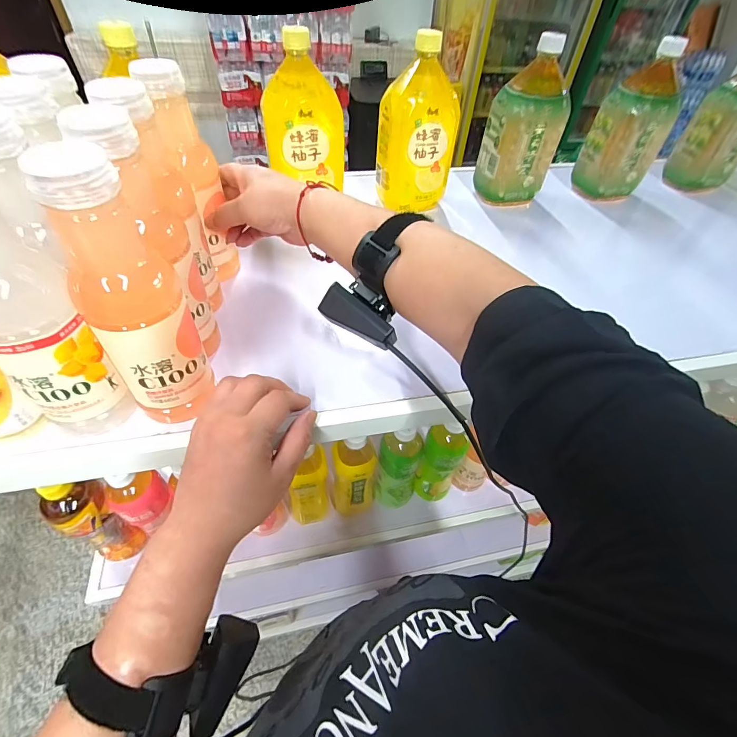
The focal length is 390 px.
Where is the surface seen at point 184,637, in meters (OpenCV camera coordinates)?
(-0.116, 0.170, 0.243)

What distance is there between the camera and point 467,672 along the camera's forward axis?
0.20 metres

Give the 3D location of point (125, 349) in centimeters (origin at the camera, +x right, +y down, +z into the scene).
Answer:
(-16.3, -1.3, 25.9)

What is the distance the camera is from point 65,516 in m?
0.47

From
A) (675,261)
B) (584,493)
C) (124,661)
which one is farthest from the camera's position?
(675,261)

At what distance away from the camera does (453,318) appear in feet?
0.91

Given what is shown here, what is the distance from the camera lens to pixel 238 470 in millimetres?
261

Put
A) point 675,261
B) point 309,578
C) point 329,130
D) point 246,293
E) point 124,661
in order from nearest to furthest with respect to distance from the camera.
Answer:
point 124,661, point 246,293, point 329,130, point 675,261, point 309,578

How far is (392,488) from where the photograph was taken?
61.7 centimetres

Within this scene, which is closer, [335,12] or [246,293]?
[246,293]

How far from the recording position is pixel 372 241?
1.011 ft

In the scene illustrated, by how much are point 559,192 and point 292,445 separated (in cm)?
73.5

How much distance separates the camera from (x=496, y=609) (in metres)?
0.23

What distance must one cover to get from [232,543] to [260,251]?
14.43 inches

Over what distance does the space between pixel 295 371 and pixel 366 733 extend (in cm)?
26.2

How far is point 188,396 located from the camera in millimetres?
308

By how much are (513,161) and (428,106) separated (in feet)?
0.53

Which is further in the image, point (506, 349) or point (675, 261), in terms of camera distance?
point (675, 261)

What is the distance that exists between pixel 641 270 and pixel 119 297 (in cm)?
97.5

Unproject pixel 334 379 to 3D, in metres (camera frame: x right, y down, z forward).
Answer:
(-0.032, 0.010, 0.365)

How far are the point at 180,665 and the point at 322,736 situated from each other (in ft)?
0.32

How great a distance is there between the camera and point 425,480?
657mm
